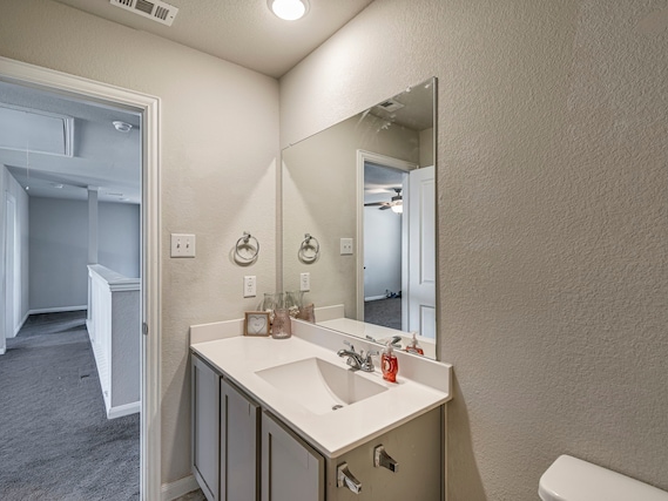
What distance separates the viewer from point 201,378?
162cm

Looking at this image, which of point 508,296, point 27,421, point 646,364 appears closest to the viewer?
point 646,364

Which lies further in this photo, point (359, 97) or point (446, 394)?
point (359, 97)

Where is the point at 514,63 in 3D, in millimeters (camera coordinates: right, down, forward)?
(534, -551, 1007)

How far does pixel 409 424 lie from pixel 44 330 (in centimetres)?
619

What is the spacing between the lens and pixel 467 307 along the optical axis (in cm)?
112

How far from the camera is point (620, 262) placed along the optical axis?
822 millimetres

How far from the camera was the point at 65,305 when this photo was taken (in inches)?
273

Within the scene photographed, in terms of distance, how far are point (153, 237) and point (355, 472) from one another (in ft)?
4.45

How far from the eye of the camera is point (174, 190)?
169 cm

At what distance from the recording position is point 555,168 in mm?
926

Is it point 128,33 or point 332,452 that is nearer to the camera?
point 332,452

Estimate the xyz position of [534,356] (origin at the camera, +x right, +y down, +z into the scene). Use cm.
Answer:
(57, 30, 97)

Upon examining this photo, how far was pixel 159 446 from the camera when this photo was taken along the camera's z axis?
166 centimetres

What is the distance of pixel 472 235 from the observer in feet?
3.63

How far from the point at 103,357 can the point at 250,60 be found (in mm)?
3061

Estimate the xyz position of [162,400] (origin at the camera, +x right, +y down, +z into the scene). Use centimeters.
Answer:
(-85, 75, 168)

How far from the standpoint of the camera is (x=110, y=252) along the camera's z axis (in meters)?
7.73

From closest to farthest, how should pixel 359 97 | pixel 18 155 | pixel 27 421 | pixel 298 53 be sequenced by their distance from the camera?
1. pixel 359 97
2. pixel 298 53
3. pixel 27 421
4. pixel 18 155

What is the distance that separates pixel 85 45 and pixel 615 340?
2.21 m

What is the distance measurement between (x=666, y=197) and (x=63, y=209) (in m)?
8.94

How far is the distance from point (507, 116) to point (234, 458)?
5.04ft

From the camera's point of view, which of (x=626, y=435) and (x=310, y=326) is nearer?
(x=626, y=435)
